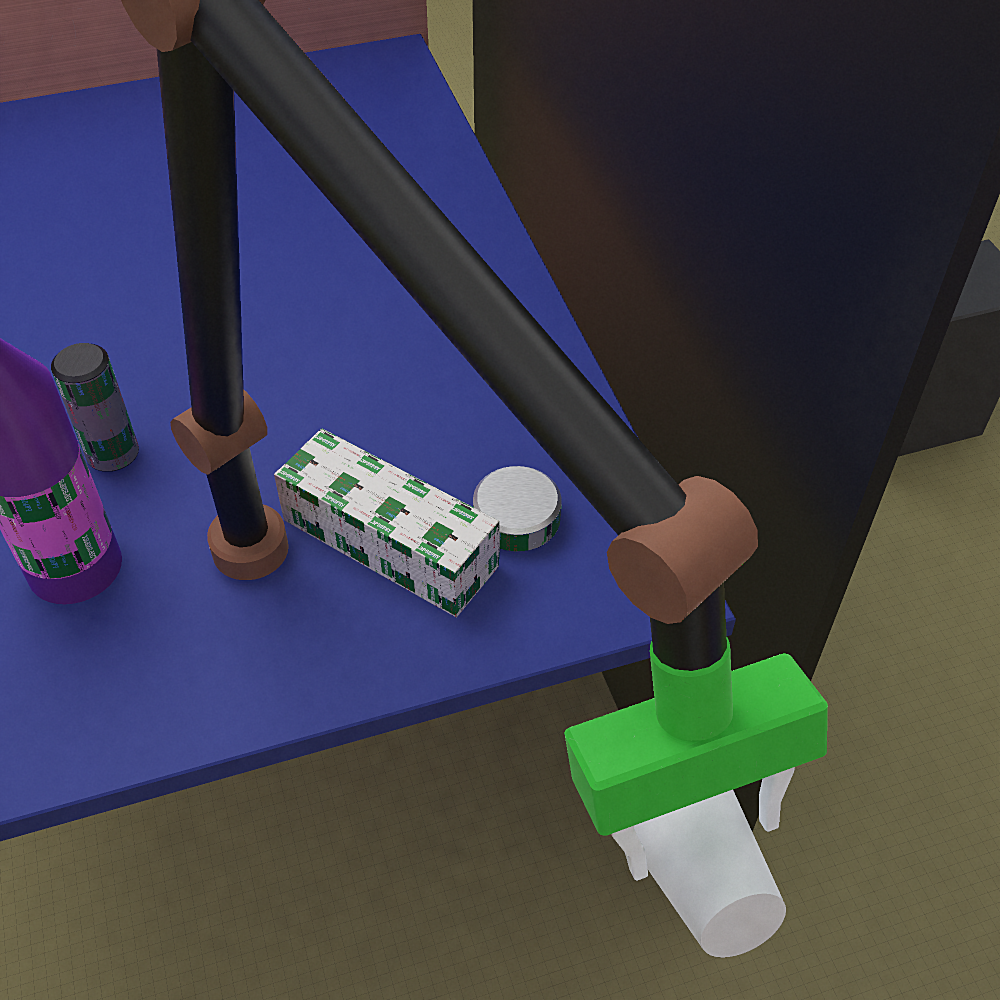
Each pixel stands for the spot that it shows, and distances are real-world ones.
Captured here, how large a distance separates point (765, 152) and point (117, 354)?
2.385ft

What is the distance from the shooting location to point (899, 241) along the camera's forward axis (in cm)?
86.0

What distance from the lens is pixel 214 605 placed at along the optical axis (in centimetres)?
111.5

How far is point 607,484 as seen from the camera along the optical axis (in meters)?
0.62

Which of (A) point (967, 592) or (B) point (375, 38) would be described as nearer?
(B) point (375, 38)

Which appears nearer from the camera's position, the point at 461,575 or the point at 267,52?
the point at 267,52

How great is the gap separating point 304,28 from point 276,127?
3.841 feet

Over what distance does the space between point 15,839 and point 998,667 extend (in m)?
1.57

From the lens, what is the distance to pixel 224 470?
103.1cm

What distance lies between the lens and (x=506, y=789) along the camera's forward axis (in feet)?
6.05

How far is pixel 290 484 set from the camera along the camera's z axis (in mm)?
1120

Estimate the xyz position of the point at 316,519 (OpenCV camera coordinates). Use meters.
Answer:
(-0.173, 0.018, 1.137)

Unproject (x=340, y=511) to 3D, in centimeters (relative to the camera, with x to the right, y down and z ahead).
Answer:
(-14.5, 1.0, 109.9)

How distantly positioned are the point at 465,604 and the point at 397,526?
0.321 feet

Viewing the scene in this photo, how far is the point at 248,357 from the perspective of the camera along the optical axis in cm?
132.5

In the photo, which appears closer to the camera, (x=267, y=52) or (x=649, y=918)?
(x=267, y=52)

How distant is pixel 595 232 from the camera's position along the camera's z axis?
148.7 centimetres
